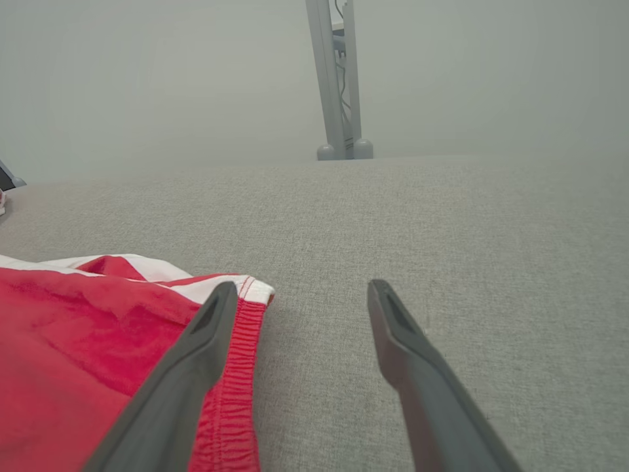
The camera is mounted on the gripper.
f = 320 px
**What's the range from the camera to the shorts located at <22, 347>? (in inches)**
7.4 inches

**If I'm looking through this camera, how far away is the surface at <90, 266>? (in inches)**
9.6 inches

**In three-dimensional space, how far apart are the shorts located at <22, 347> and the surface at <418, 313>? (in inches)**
9.9 inches

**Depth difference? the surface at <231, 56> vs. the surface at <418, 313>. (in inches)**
16.4 inches

